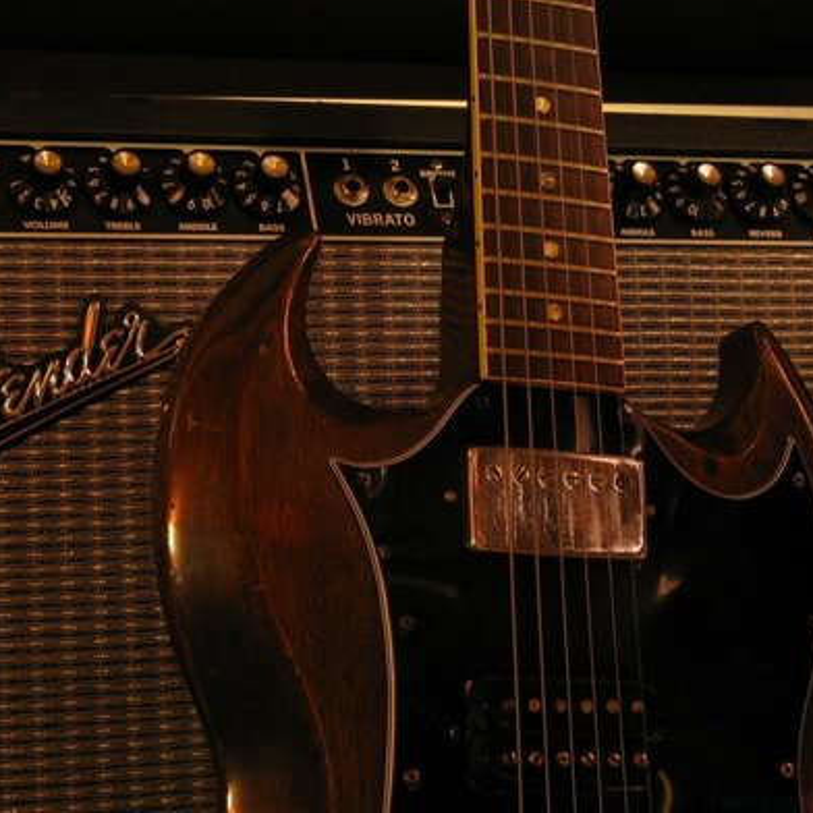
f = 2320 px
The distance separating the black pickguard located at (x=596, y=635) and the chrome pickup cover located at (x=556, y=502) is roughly 5.5 cm.
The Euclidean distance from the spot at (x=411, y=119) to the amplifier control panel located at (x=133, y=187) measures 13.5 cm.
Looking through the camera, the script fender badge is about 101.2 cm away.
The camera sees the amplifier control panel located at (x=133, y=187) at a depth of 104.3 cm.
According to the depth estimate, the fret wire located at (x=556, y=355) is 95.5 cm from the camera.
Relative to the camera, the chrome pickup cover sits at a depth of 93.4 cm.
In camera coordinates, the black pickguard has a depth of 93.1 cm.
